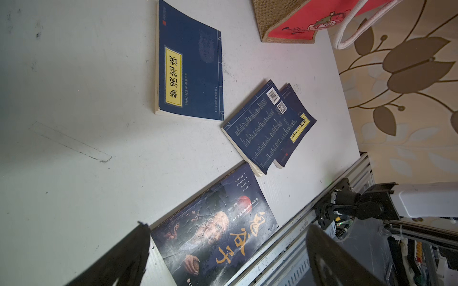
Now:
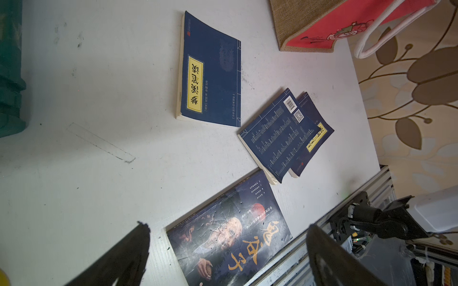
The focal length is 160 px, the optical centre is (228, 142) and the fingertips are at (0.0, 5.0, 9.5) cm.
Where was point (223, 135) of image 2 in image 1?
[206, 129]
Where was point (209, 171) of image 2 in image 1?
[192, 167]
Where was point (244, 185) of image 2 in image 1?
[229, 178]
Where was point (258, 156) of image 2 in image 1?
[243, 149]
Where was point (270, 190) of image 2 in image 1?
[256, 181]
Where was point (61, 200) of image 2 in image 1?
[28, 206]
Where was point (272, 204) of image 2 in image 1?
[258, 195]
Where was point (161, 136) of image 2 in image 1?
[139, 133]
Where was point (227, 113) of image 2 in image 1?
[210, 106]
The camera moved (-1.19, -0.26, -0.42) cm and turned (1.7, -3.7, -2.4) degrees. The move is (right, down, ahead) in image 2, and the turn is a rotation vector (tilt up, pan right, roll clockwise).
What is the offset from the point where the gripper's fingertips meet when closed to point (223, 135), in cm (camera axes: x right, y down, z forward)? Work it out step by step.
Match in image 1: (206, 129)
Lens distortion: small
With the camera's turn undone = (206, 129) rotated by (-1.7, 3.7, 2.4) degrees = (217, 133)
Disparity in x = 217 - 223 = -6 px, too small to triangulate
Estimated depth ≈ 32.3 cm
Right of the camera = (x - centre x) · depth / focal length = (223 - 228) · 32.3 / 160 = -1.0 cm
Down from the camera = (y - centre y) · depth / focal length = (135 - 142) · 32.3 / 160 = -1.4 cm
Offset = (right, down, depth) - fingertips = (-1.0, -1.4, 32.3) - (0.0, 5.0, 9.5) = (-1.0, -6.4, 22.8) cm
Between the fingers? no
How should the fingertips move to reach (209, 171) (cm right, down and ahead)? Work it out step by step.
Match in image 1: (192, 167)
Lens distortion: small
With the camera's turn undone = (192, 167) rotated by (-1.7, 3.7, 2.4) degrees = (201, 170)
Disparity in x = 201 - 209 = -8 px, too small to triangulate
Estimated depth ≈ 29.9 cm
Right of the camera ≈ -3.6 cm
Down from the camera ≈ 5.2 cm
Offset = (right, down, depth) - fingertips = (-3.6, 5.2, 29.9) - (0.0, 5.0, 9.5) = (-3.6, 0.2, 20.4) cm
Between the fingers? no
